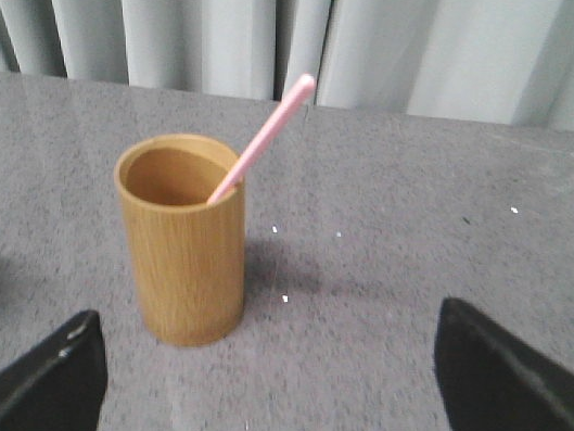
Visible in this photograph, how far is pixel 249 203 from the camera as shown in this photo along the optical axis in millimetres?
511

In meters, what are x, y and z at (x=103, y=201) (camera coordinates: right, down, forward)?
(-0.173, -0.013, 0.500)

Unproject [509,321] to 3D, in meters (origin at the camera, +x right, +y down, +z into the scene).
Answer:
(0.170, 0.081, 0.422)

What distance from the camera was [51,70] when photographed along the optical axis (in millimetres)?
697

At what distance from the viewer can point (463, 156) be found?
0.59 meters

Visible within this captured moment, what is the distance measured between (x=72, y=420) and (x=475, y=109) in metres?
0.64

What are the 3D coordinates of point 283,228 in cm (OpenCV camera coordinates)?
(-0.3, 1.2, 48.7)

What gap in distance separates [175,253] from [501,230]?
1.059 feet

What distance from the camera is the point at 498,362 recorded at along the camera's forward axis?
3.50 inches

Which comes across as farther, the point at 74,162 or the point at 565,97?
the point at 565,97

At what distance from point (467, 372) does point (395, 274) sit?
358 mm

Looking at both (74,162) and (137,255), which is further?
(74,162)

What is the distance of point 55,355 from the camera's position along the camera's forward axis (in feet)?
0.30

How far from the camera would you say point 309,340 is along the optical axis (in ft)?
1.30

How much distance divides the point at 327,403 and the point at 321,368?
2.6 cm

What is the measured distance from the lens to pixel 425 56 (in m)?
0.64

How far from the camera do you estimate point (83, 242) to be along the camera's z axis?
457 millimetres

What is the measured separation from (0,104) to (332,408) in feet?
1.69

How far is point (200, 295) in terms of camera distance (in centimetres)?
34.7

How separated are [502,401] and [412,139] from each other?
0.55 meters

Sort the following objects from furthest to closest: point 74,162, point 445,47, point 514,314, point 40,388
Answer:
point 445,47 > point 74,162 > point 514,314 > point 40,388

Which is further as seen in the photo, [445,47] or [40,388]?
[445,47]

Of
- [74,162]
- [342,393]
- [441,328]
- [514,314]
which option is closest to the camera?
[441,328]
